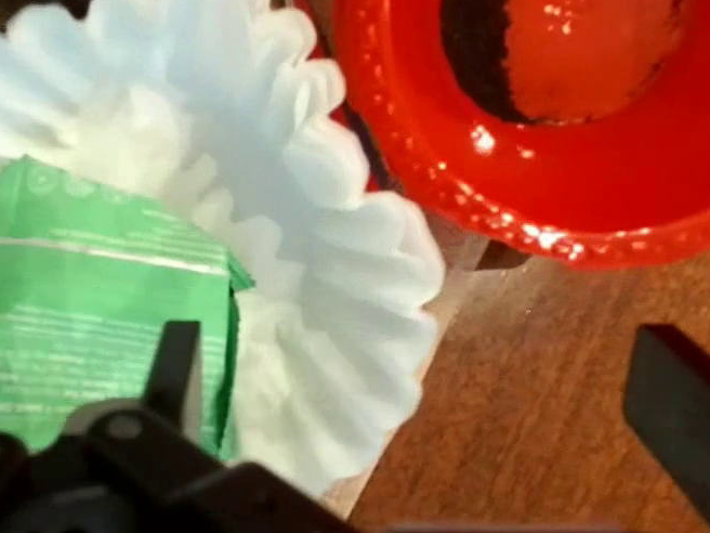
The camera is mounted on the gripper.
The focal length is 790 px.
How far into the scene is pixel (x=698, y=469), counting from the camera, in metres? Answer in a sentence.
The estimated depth of pixel (x=698, y=469) from the camera is 0.141 metres.
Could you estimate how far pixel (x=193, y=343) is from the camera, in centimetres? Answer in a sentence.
In camera coordinates, pixel (x=193, y=343) has a depth of 14.2 centimetres.
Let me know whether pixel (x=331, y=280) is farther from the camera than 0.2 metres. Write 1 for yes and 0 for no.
1
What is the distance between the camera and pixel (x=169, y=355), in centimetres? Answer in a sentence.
Along the camera's viewing axis, pixel (x=169, y=355) is 13.6 centimetres out.
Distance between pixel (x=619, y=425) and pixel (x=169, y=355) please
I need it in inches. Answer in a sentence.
The segment joining pixel (x=619, y=425) and pixel (x=169, y=355) has a length of 8.3 inches.
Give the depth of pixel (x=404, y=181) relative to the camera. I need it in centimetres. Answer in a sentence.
Along the camera's viewing axis, pixel (x=404, y=181) is 22.1 centimetres out.
